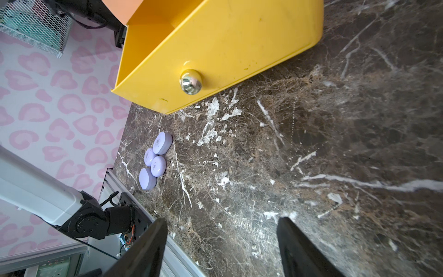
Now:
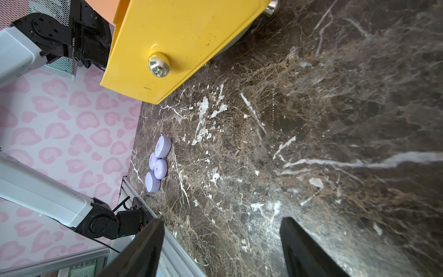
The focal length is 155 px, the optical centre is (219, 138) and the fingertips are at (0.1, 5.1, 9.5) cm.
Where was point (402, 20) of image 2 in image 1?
[427, 61]
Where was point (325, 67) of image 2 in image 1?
[350, 90]
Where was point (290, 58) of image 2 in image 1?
[314, 75]
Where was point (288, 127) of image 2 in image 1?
[308, 141]
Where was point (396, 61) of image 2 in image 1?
[419, 97]
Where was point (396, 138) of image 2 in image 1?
[415, 166]
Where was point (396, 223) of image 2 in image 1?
[410, 241]
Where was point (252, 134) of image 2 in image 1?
[268, 143]
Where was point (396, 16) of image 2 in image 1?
[422, 56]
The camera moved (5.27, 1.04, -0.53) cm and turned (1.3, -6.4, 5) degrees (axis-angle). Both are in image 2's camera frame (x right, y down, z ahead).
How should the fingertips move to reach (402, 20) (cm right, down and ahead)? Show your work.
Same point in image 1: (427, 61)
Lens distortion: small
Without the rotation = (427, 61) rotated by (-1.3, 6.4, -5) degrees = (471, 31)
Shift in x = 471 - 402 = 69 px
Pixels from centre = 471 - 219 = 252 px
Depth = (focal length × move right - pixels from centre × move ahead) / shift = (155 × 5.27 - 252 × (-0.53)) / 69 = (816.85 - (-133.56)) / 69 = 950.41 / 69 = 13.8 cm
Right of the camera ≈ 16.3 cm
Down from the camera ≈ -9.8 cm
From the fingertips = (right, down, depth) - fingertips = (16.3, -9.8, 13.8) - (0.1, 5.1, 9.5) = (16.2, -14.9, 4.3) cm
Between the fingers? no
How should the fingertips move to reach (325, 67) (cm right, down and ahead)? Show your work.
Same point in image 1: (350, 90)
Lens distortion: small
Without the rotation = (350, 90) rotated by (-1.3, 6.4, -5) degrees = (376, 76)
Shift in x = 376 - 325 = 51 px
Pixels from centre = 376 - 219 = 157 px
Depth = (focal length × move right - pixels from centre × move ahead) / shift = (155 × 5.27 - 157 × (-0.53)) / 51 = (816.85 - (-83.21)) / 51 = 900.06 / 51 = 17.6 cm
Right of the camera ≈ 12.0 cm
Down from the camera ≈ -7.6 cm
From the fingertips = (right, down, depth) - fingertips = (12.0, -7.6, 17.6) - (0.1, 5.1, 9.5) = (11.9, -12.7, 8.1) cm
Between the fingers? no
